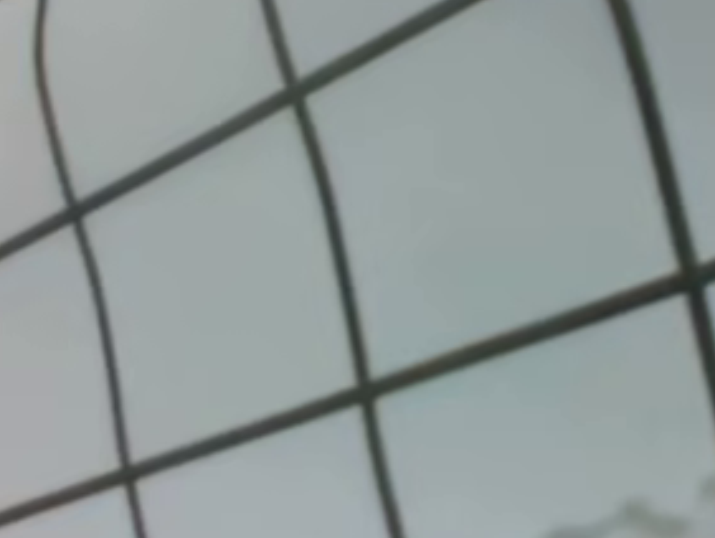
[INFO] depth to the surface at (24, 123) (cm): 24.1
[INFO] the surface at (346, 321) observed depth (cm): 19.7
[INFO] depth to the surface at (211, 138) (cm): 21.5
